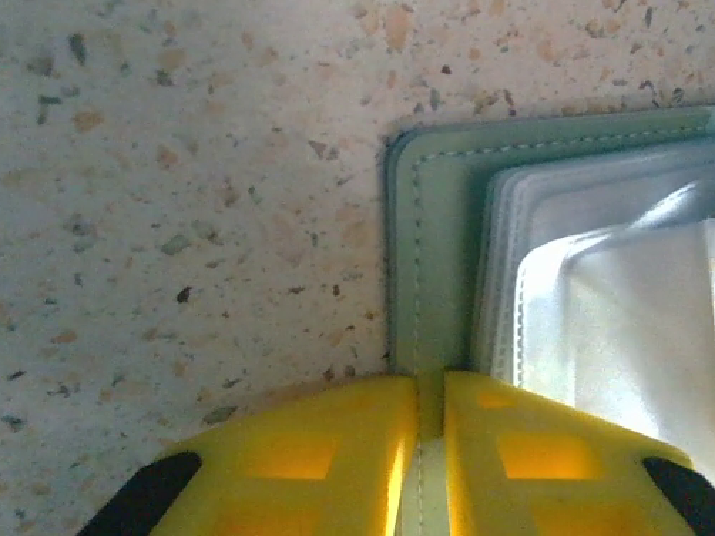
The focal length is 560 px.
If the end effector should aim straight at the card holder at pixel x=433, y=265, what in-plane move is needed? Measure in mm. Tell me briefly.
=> Go 2 millimetres right and 25 millimetres up.
